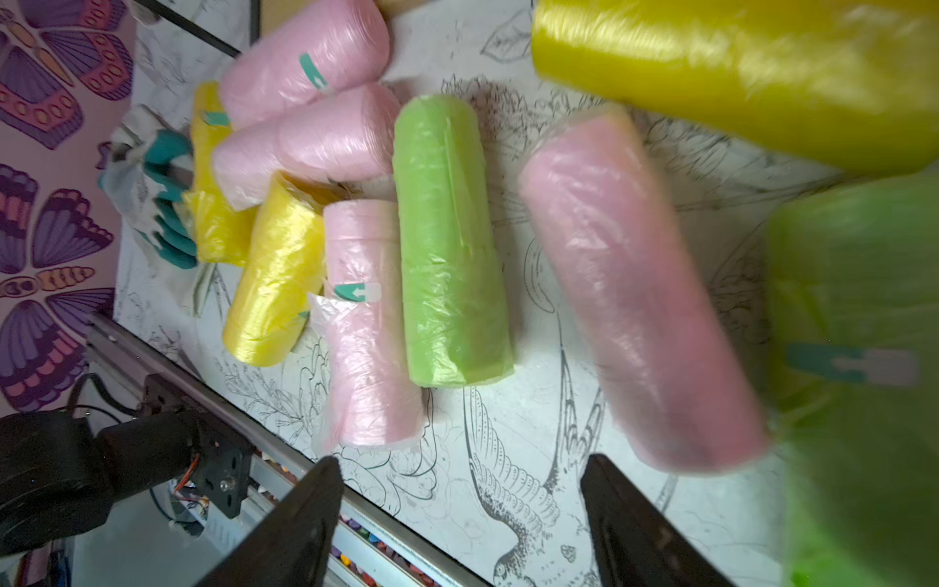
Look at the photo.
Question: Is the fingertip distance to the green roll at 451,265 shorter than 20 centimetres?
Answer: Yes.

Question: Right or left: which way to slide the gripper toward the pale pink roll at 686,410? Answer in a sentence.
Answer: Measured against the claw, the pale pink roll at 686,410 lies right.

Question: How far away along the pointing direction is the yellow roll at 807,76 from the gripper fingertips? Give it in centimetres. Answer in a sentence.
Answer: The axial distance from the jaws to the yellow roll at 807,76 is 5.9 centimetres.

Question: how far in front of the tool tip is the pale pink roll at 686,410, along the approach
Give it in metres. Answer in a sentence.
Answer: The approach-axis offset between the TCP and the pale pink roll at 686,410 is 0.026 metres.

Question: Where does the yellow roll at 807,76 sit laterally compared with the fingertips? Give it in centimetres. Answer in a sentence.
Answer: The horizontal offset in the image from the tool tip to the yellow roll at 807,76 is 10.8 centimetres to the right.

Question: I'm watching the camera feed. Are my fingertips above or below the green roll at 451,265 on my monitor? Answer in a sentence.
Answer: In the image, the fingertips are below the green roll at 451,265.

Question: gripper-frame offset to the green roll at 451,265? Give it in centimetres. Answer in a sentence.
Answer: The gripper should go 0.6 centimetres to the left, 2.5 centimetres up and 8.6 centimetres forward.

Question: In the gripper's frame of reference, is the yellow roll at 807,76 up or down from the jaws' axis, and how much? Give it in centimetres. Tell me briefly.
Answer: You'd move 9.7 centimetres up.

